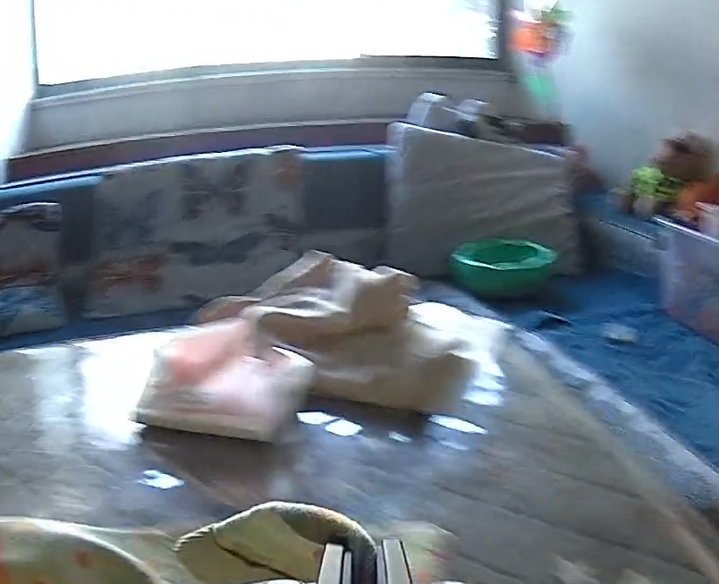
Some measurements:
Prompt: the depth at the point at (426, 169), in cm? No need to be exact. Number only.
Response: 204

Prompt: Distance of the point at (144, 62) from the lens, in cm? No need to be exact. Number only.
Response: 265

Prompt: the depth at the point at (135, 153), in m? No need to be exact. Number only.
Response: 2.25

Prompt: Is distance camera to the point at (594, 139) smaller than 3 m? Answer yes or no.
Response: yes

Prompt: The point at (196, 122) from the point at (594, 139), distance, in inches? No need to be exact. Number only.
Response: 61

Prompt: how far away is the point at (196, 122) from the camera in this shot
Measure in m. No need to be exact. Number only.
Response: 2.59

